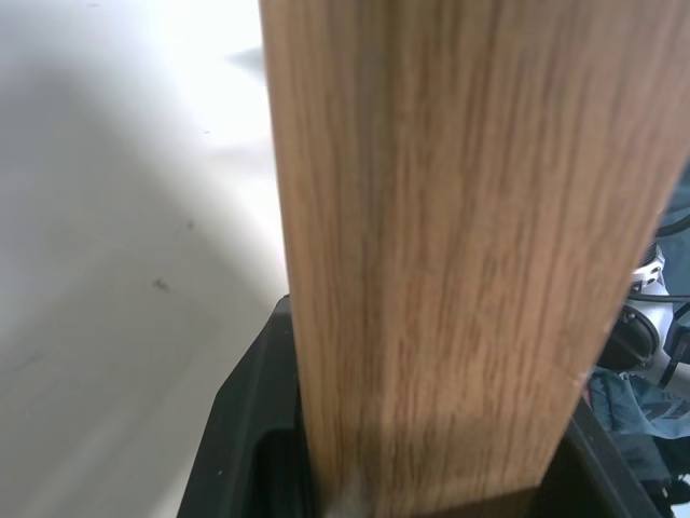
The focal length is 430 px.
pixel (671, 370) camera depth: 35.0cm
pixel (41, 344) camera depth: 13.9cm
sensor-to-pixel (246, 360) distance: 7.1cm
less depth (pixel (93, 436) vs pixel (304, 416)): pixel (304, 416)
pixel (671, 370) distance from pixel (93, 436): 41.5cm
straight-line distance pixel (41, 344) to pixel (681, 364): 43.4cm
